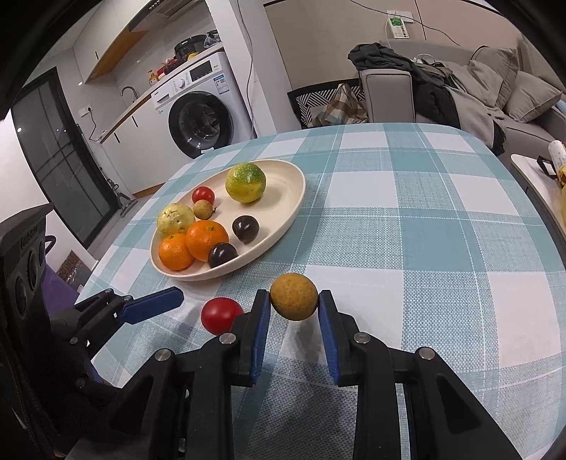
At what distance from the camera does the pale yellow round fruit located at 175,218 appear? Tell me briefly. 20.8 cm, roughly.
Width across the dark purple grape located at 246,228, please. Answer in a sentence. It's about 2.4 cm across.
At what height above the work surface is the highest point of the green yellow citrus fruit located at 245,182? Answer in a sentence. Its top is 5.1 cm up.
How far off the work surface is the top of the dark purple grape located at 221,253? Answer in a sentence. It reaches 3.0 cm.
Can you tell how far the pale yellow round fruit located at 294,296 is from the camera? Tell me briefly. Looks like 11.1 cm.
